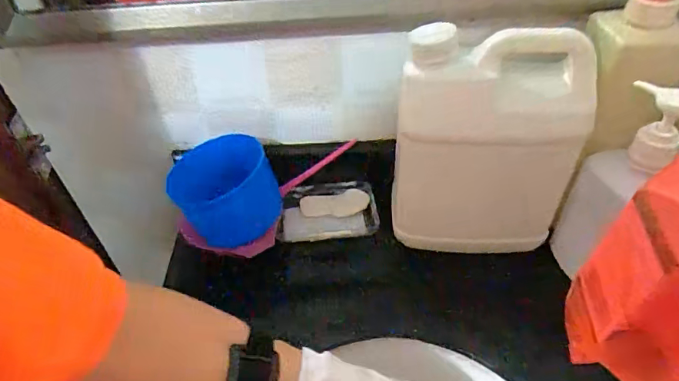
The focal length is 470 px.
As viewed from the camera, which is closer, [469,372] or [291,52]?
[469,372]

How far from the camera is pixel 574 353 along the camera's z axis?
227mm

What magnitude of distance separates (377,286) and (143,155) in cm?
31.1

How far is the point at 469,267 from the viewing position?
0.500m

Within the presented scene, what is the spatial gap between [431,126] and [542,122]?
0.285ft

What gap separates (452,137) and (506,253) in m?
0.161

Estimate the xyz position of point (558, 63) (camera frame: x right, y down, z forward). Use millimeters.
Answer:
(180, -104, 397)

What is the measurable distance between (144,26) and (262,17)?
0.357 feet

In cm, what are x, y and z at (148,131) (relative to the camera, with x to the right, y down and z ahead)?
(-21.5, -6.6, 53.1)

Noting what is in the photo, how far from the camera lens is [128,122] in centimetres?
52.2

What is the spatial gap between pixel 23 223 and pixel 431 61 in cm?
30.7

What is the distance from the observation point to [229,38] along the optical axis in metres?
0.454

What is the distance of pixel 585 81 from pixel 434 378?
284mm

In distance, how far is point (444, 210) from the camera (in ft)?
1.531

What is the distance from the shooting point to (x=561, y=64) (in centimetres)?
39.8

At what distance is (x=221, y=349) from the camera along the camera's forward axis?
0.321m

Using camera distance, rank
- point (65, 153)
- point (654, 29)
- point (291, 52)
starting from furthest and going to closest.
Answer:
1. point (65, 153)
2. point (291, 52)
3. point (654, 29)

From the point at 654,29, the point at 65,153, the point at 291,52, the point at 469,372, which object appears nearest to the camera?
the point at 654,29

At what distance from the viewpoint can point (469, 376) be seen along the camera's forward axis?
42.6cm

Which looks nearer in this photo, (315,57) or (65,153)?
(315,57)

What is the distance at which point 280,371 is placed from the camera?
0.325 m

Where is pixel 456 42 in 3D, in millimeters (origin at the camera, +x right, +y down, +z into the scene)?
(93, -117, 385)
